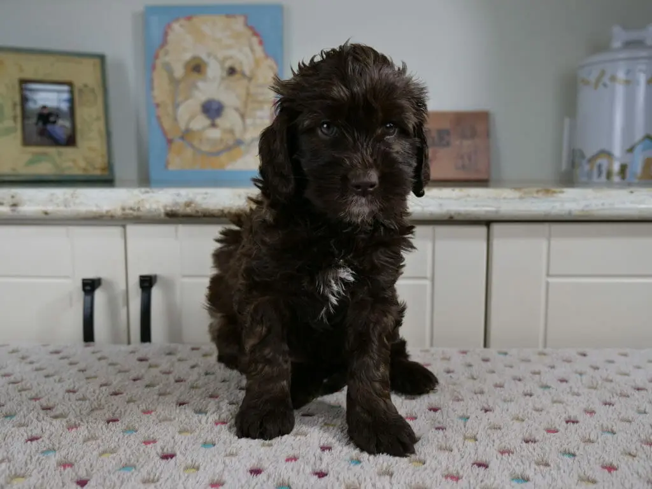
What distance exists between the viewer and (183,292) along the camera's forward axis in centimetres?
153

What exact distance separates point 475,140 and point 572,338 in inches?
28.0

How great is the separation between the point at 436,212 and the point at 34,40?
4.95 feet

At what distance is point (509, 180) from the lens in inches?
72.9

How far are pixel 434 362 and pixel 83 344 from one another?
33.6 inches

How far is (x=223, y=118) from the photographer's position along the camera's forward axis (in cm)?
182

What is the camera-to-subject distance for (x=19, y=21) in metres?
1.87

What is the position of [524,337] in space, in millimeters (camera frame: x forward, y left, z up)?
(1499, -550, -258)

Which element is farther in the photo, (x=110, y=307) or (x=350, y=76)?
(x=110, y=307)

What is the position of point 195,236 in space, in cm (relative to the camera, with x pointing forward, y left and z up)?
(150, 36, 2)

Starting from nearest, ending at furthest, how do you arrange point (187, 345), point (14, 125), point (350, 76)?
point (350, 76) → point (187, 345) → point (14, 125)

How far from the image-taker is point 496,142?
1.88 m

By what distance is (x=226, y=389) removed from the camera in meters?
1.05

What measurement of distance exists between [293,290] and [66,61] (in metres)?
1.34

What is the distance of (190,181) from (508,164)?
3.59ft

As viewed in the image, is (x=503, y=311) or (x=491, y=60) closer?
(x=503, y=311)

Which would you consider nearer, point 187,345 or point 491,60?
point 187,345

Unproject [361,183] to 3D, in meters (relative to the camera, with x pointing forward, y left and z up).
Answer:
(0.79, -0.05, 0.09)

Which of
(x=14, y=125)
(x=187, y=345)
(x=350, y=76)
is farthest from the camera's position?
(x=14, y=125)

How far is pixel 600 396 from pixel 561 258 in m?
0.53

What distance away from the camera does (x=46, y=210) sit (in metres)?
1.44

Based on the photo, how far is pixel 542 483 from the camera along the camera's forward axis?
695 mm

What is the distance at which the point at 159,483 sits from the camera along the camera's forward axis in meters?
0.69
